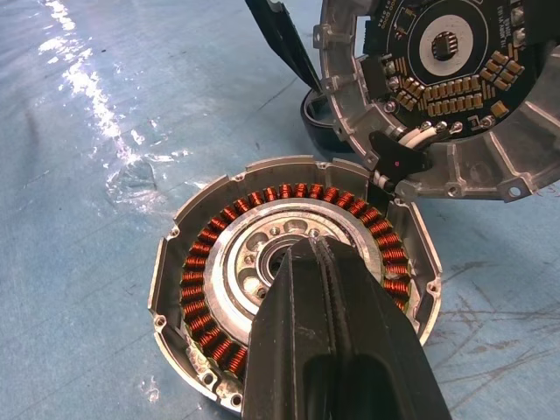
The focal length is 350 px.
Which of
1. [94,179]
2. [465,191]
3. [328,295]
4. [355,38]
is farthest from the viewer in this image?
[94,179]

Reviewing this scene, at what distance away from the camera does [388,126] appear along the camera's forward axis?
120 mm

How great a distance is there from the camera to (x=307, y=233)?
12.5cm

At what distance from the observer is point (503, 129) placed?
9.2 centimetres

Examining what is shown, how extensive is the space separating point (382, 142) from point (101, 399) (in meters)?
0.136

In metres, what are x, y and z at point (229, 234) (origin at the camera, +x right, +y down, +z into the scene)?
(-0.017, 0.009, 0.131)

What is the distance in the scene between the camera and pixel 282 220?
131 mm

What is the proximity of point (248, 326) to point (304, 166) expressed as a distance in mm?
68

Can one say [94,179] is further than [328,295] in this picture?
Yes

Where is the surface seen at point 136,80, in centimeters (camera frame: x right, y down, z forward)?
(-11.2, -10.5, 27.8)

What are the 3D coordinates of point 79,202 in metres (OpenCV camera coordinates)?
(-0.110, -0.004, 0.193)

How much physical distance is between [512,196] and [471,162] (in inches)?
0.59

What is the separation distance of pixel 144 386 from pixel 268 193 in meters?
0.085

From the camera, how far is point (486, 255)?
13.9 cm

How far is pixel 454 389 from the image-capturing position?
0.363 feet

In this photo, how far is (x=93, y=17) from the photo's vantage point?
392 mm

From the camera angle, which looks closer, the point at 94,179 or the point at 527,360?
the point at 527,360

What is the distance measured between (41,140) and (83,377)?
0.181m

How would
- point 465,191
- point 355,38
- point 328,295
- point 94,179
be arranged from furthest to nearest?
point 94,179 → point 355,38 → point 465,191 → point 328,295

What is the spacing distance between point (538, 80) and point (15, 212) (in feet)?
0.797

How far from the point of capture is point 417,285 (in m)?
0.115

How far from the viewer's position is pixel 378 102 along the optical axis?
0.401 ft

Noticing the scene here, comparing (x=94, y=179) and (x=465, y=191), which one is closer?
(x=465, y=191)
